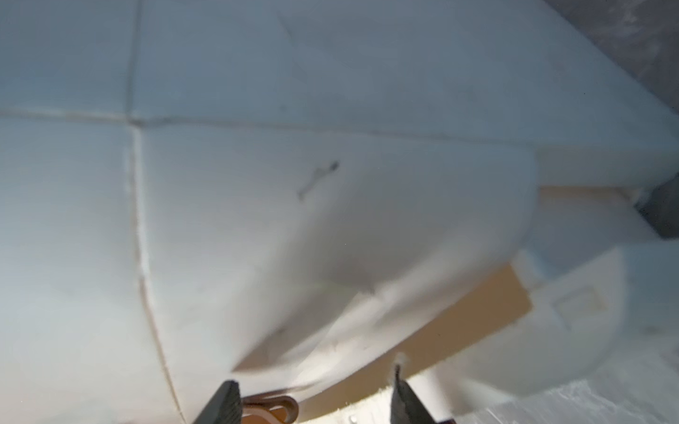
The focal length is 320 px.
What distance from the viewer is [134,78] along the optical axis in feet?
0.143

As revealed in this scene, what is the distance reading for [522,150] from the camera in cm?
6.9

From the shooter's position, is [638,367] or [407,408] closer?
[407,408]

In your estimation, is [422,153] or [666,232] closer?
[422,153]

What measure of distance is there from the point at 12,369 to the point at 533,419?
0.637ft

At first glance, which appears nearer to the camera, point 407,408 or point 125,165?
point 125,165

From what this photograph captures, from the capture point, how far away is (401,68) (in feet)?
0.212

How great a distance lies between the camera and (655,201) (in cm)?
11.6

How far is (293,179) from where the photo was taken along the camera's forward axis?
0.052m

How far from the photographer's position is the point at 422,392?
0.103 meters

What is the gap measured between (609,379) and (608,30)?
0.398 ft

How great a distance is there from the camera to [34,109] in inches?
1.48

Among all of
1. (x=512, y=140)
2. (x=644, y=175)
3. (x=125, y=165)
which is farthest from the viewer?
(x=644, y=175)

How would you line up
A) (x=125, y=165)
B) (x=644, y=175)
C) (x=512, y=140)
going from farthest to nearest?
(x=644, y=175), (x=512, y=140), (x=125, y=165)

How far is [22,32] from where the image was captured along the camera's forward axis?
4.2 centimetres

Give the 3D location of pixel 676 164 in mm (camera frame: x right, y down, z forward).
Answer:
(101, -13, 105)

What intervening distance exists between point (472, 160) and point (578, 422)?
0.451 ft

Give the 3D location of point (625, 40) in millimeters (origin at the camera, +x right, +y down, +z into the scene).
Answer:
(101, -57, 123)

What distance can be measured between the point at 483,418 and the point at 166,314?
0.184 metres

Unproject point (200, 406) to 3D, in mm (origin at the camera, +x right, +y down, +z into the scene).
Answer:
(-49, 64, 106)

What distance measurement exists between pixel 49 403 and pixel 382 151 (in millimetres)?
108

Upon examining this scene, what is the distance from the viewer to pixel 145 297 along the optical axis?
5.8 cm
